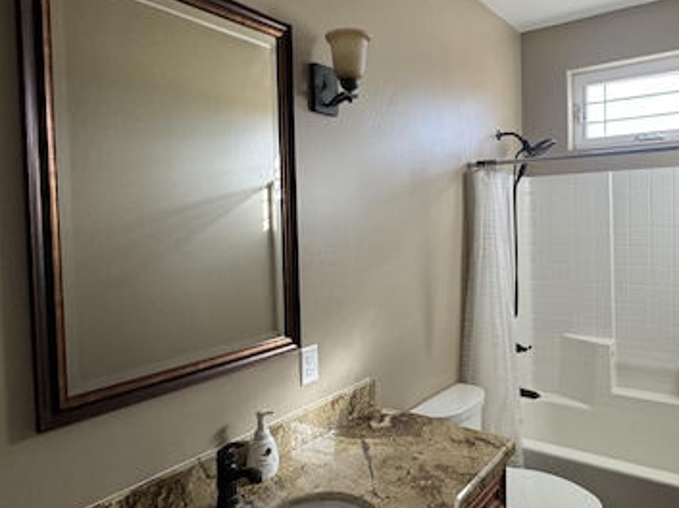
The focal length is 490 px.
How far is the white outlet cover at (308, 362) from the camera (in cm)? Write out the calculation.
Endpoints: (309, 345), (309, 384)
Physical span ≈ 11.9 cm
Span in pixels = 384 - 345 = 39 px
Depth = focal length * physical span / span in pixels = 490 * 11.9 / 39 = 149.5 cm
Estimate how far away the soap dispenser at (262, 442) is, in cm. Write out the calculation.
Endpoints: (266, 410), (261, 482)
Physical span ≈ 17.8 cm
Span in pixels = sqrt((266 - 261)^2 + (482 - 410)^2) = 72 px
Depth = focal length * physical span / span in pixels = 490 * 17.8 / 72 = 121.1 cm
